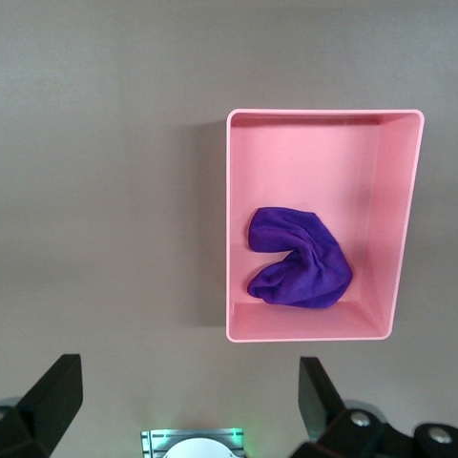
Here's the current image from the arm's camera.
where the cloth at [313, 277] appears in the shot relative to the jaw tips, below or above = Above.
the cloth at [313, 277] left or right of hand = Right.
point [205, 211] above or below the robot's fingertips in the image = Above.
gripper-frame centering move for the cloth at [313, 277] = 15.5 cm right / 5.4 cm down.
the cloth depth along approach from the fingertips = 38.1 cm.
